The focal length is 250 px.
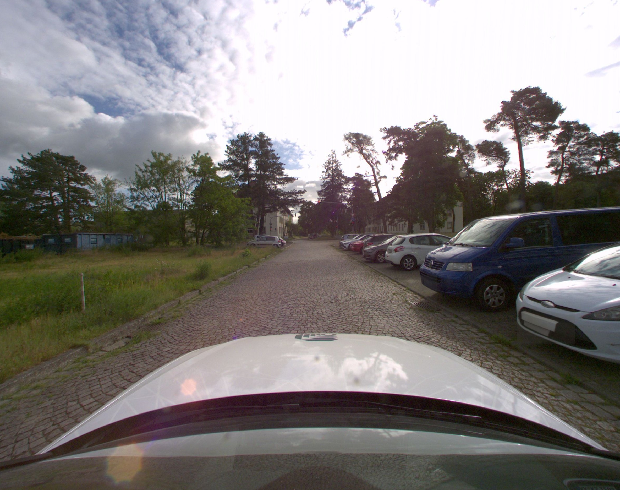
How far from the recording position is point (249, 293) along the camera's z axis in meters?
6.87

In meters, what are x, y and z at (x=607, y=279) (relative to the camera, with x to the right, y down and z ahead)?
(3.74, 0.43, 3.17)

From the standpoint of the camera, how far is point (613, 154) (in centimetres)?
4017

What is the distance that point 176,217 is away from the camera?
90.0 feet

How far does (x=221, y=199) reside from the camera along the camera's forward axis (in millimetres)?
27254

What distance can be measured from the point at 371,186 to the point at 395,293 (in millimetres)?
39930

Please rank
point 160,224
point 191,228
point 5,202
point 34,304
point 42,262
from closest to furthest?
point 34,304 → point 42,262 → point 160,224 → point 191,228 → point 5,202

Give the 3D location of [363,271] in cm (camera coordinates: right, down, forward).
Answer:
(221, 107, 1045)

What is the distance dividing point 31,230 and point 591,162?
104424mm

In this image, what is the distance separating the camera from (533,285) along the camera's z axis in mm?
3676

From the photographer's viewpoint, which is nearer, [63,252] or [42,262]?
[42,262]

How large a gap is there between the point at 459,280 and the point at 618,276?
6.96 feet

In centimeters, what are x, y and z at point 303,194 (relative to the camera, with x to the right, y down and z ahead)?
(-125, -997, 4984)

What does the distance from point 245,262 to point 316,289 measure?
7217 mm

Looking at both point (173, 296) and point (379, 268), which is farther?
point (379, 268)

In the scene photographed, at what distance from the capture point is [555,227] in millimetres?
5003

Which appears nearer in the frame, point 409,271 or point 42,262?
point 409,271

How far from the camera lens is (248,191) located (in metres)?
42.9

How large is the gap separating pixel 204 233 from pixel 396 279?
77.1ft

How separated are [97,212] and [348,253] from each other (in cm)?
5258

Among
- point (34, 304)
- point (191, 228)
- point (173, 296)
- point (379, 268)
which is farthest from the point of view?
point (191, 228)

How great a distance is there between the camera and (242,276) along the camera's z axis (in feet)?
33.5

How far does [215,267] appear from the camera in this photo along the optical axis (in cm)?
1063
